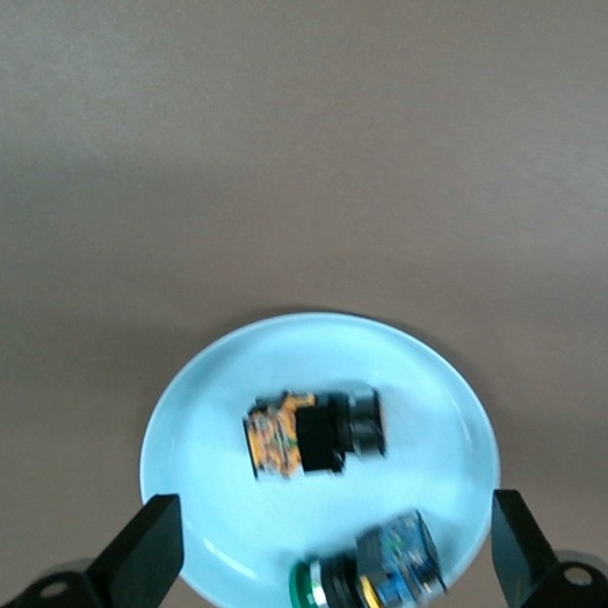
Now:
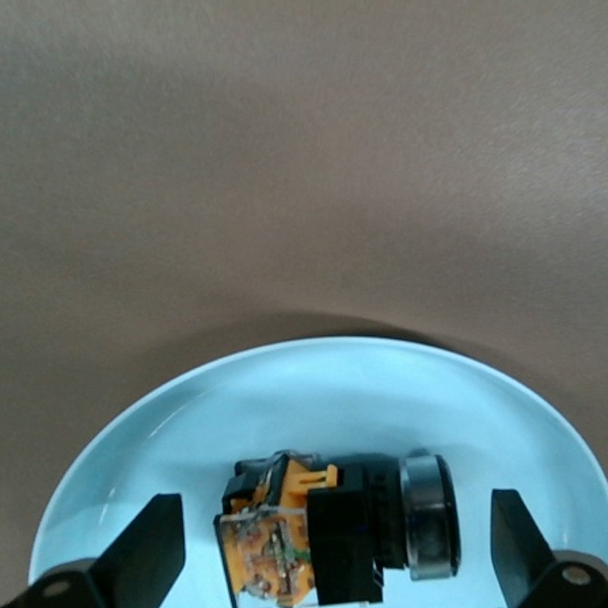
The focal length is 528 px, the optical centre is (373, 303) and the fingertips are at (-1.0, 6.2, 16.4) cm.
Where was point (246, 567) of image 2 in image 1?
[261, 450]
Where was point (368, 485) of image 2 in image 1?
[331, 404]
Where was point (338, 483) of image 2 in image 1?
[314, 403]
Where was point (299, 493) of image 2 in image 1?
[291, 408]
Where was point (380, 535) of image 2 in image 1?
[338, 432]
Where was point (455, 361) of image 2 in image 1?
[385, 330]
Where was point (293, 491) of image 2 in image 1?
[288, 407]
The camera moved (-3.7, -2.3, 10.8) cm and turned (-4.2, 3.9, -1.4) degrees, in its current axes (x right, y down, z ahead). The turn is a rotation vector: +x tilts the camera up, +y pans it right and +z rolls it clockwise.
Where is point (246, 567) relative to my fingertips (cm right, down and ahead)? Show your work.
Same point in image 1: (261, 450)
Lens distortion: small
Without the rotation = (261, 450) rotated by (4.2, -3.9, 1.4) degrees = (222, 408)
Disparity in y = 408 - 567 = -159 px
Pixels from centre = 408 - 303 = 105 px
Depth = (focal length · move down - pixels from centre · move ahead) / disparity = (528 · (-2.3) - 105 · 10.8) / (-159) = (-1214.4 - 1134) / (-159) = -2348.4 / (-159) = 14.8 cm
Right of the camera = (x - centre x) · depth / focal length = (246 - 373) · 14.8 / 528 = -3.6 cm
Down from the camera = (y - centre y) · depth / focal length = (567 - 303) · 14.8 / 528 = 7.4 cm
Offset = (right, down, depth) - fingertips = (-3.6, 7.4, 14.8) - (-1.0, 6.2, 16.4) = (-2.6, 1.2, -1.6) cm
Would the fingertips close on that exact spot? maybe
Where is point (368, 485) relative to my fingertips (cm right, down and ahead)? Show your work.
Same point in image 1: (331, 404)
Lens distortion: small
Without the rotation = (331, 404) rotated by (4.2, -3.9, 1.4) degrees = (293, 364)
Disparity in y = 364 - 485 = -121 px
Pixels from centre = 364 - 303 = 61 px
Depth = (focal length · move down - pixels from centre · move ahead) / disparity = (528 · (-2.3) - 61 · 10.8) / (-121) = (-1214.4 - 658.8) / (-121) = -1873.2 / (-121) = 15.5 cm
Right of the camera = (x - centre x) · depth / focal length = (368 - 373) · 15.5 / 528 = -0.1 cm
Down from the camera = (y - centre y) · depth / focal length = (485 - 303) · 15.5 / 528 = 5.3 cm
Offset = (right, down, depth) - fingertips = (-0.1, 5.3, 15.5) - (-1.0, 6.2, 16.4) = (0.9, -0.9, -0.9) cm
Would the fingertips close on that exact spot? yes
